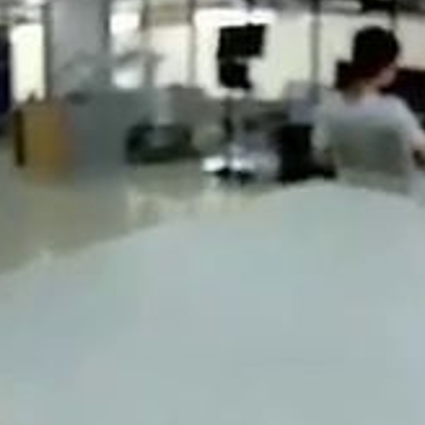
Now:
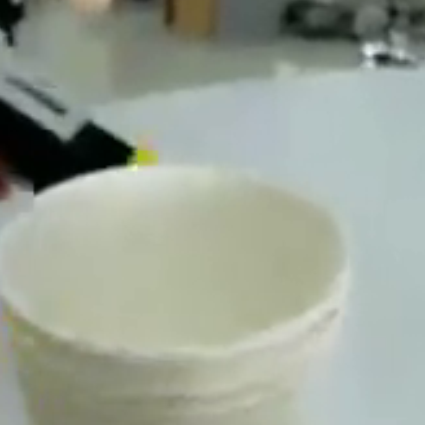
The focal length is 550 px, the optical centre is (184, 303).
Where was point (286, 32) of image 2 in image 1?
[131, 158]
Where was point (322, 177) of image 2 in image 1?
[247, 289]
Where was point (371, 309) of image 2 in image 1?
[309, 357]
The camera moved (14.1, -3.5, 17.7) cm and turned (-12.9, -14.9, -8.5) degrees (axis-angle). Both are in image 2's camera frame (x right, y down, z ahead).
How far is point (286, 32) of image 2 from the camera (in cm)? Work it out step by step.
Match in image 1: (131, 158)
Lens distortion: too large to triangulate
Depth ≈ 452.5 cm
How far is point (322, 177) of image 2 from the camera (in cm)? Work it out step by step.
Match in image 1: (247, 289)
Lens distortion: too large to triangulate
Depth ≈ 41.4 cm
